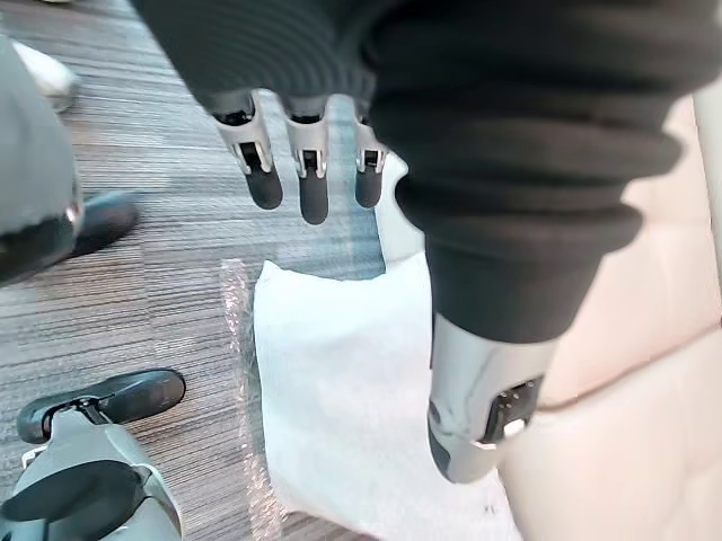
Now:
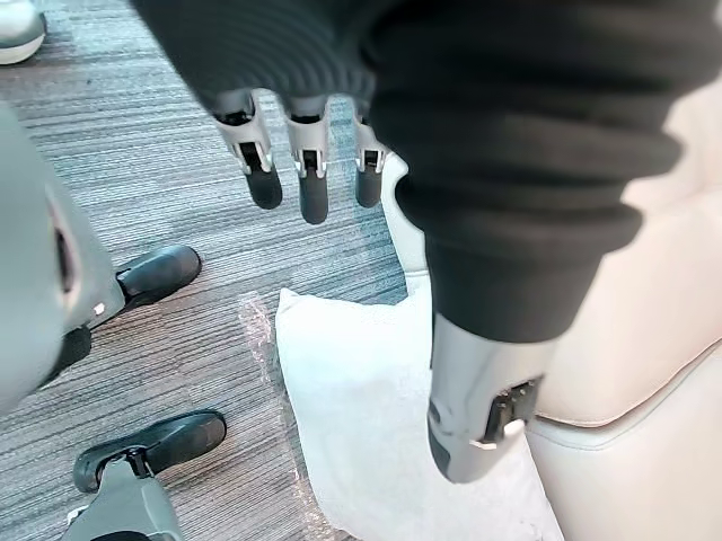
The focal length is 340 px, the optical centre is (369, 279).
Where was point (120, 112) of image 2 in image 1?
[144, 68]
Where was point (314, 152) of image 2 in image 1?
on the gripper
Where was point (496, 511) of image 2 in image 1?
hidden
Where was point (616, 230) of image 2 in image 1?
on the gripper
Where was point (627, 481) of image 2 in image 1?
[570, 456]
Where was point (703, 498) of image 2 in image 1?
[636, 483]
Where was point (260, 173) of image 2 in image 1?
on the gripper
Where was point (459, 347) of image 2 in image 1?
on the gripper
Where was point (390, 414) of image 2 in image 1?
[363, 370]
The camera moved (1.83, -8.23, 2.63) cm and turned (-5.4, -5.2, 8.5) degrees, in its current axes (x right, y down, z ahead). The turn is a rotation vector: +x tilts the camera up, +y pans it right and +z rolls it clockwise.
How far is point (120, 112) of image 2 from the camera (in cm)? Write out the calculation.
Same point in image 1: (144, 68)
Lens distortion: small
With the camera's turn undone = (144, 68) rotated by (5.4, 5.2, -8.5) degrees = (144, 70)
Disparity in y = 70 - 112 = -42 px
Pixels from centre = 70 - 279 = -209 px
Depth = (focal length × move down - pixels from centre × move ahead) / disparity = (340 × (-8.23) - (-209) × 2.63) / (-42) = (-2798.2 - (-549.67)) / (-42) = -2248.53 / (-42) = 53.5 cm
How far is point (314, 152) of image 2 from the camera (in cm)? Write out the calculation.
Same point in image 1: it moves with the camera, so can't triangulate
Estimated depth ≈ 15.2 cm
